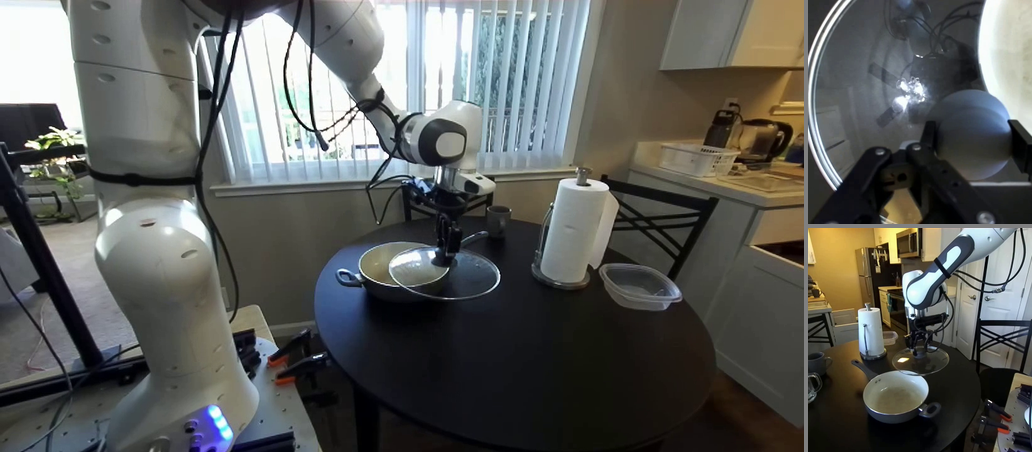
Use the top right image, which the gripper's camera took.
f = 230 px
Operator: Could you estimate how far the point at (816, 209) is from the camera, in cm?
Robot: 39.6 cm
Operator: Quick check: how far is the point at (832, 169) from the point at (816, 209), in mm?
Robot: 231 mm
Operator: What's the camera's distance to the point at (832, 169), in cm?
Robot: 21.7 cm
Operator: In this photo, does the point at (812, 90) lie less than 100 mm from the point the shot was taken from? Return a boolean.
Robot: False
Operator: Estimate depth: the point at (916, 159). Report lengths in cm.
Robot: 11.5 cm
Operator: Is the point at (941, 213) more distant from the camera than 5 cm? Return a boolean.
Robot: True
